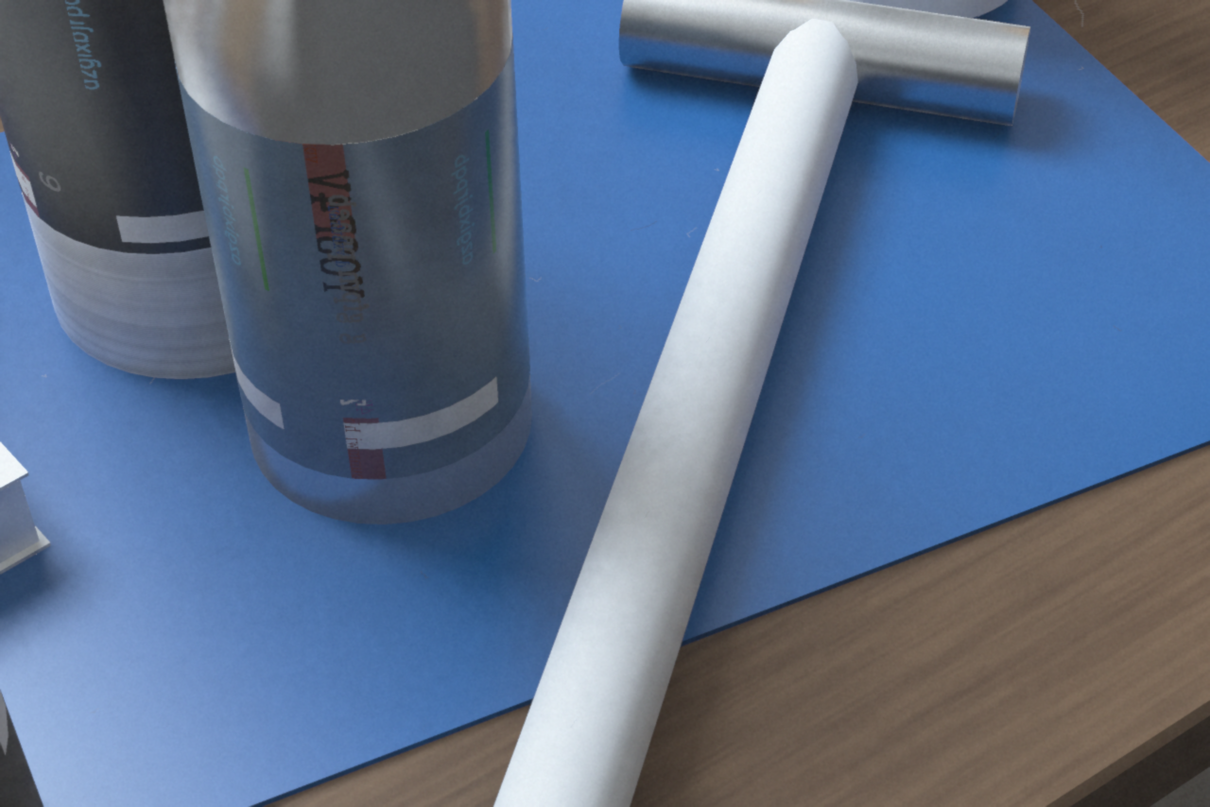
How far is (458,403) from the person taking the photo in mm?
434

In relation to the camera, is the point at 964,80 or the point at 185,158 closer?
the point at 185,158

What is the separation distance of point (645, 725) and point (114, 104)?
173 mm

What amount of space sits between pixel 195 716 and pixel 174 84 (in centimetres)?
13.3

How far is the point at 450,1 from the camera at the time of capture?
1.215 feet

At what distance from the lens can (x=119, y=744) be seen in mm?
412

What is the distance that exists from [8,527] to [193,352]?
0.065 metres

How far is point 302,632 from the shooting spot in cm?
43.2

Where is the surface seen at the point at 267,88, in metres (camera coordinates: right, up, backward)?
(-0.062, 0.058, -0.370)

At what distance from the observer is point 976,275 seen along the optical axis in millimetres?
510

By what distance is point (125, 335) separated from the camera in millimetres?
479

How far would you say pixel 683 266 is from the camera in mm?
514

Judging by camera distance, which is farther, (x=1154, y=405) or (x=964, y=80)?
(x=964, y=80)

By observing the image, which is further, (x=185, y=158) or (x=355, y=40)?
(x=185, y=158)

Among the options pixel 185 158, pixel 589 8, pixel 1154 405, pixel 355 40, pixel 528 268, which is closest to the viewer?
pixel 355 40

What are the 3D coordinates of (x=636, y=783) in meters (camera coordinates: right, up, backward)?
(0.006, -0.073, -0.388)

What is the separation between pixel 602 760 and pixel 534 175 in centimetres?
20.7

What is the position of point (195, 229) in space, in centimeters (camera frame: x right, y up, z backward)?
(-9.3, 3.9, -45.5)

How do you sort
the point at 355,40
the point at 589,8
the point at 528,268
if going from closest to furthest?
the point at 355,40
the point at 528,268
the point at 589,8

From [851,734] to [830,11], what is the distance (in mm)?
220

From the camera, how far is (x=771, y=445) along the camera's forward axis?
18.47 inches

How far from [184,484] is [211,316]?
0.041 metres

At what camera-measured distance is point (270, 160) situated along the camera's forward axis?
382mm
